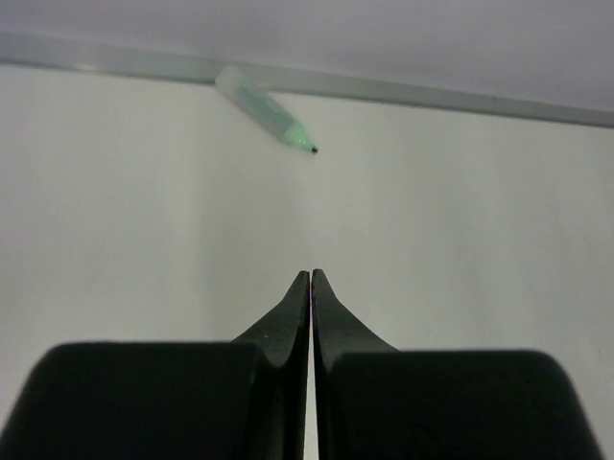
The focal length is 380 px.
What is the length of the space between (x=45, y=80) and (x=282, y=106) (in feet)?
0.589

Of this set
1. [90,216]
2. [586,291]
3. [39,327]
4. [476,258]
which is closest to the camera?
[39,327]

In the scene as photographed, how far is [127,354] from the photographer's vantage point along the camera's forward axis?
0.116 ft

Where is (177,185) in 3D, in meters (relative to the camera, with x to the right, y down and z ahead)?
(-0.104, -0.036, 0.289)

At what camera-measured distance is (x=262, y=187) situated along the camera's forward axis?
0.313m

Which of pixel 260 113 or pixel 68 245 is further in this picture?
pixel 260 113

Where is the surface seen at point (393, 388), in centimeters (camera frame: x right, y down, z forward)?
(0.7, 1.4, 3.2)

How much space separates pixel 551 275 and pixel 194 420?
472mm

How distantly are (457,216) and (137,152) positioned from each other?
11.80 inches

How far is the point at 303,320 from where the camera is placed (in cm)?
9.5

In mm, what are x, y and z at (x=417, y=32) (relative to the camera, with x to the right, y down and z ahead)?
(95, -181, 337)

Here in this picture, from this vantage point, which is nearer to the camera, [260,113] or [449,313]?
[260,113]

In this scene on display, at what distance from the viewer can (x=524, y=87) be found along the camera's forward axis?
0.455 metres

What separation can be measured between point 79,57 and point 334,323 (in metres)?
0.321

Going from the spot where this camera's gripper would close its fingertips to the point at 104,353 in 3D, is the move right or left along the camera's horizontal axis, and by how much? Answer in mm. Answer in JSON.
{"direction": "left", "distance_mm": 18}

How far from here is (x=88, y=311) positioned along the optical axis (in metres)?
0.252

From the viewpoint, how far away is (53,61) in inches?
11.24

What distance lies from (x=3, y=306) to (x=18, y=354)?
0.105ft

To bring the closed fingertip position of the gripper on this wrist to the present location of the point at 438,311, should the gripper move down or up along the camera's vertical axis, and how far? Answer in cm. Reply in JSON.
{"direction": "down", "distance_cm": 5.6}

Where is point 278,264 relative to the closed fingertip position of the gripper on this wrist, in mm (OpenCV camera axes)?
(-26, 7, 156)

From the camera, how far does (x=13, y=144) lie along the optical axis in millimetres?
255

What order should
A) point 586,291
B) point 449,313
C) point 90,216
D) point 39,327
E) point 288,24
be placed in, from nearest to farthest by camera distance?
point 39,327
point 90,216
point 288,24
point 449,313
point 586,291

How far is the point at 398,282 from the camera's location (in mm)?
342

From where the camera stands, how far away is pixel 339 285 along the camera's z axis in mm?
321

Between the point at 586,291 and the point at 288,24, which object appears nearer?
the point at 288,24

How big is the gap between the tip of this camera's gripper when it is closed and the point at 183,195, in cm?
17.7

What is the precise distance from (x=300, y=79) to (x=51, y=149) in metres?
0.222
